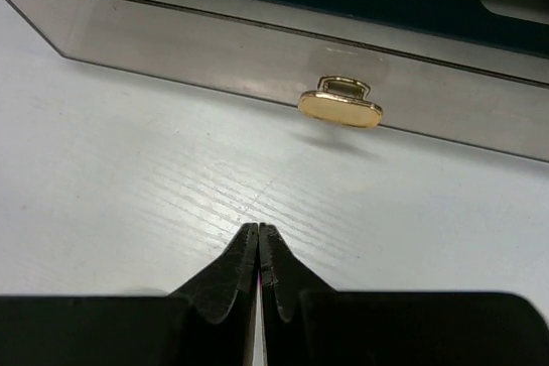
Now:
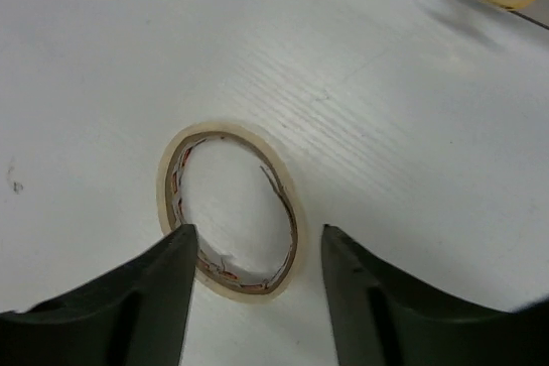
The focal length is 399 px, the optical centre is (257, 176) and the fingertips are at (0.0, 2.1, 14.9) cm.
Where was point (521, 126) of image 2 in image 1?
[418, 224]
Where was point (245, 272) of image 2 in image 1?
out of view
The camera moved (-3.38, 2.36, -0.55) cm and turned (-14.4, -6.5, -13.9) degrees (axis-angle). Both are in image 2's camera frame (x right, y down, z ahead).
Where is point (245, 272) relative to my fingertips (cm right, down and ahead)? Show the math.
In image 1: out of view, so can't triangulate
Depth by eye ~ 23.2 cm
Right of the camera = (x - centre x) * depth / focal length = (245 - 257) * 23.2 / 399 = -0.7 cm
Down from the camera = (y - centre y) * depth / focal length = (272 - 176) * 23.2 / 399 = 5.6 cm
Offset = (right, down, depth) - fingertips = (-0.7, 5.6, 23.2) - (0.0, 2.1, 14.9) = (-0.7, 3.5, 8.3) cm
Is that point where the fingertips would close? no
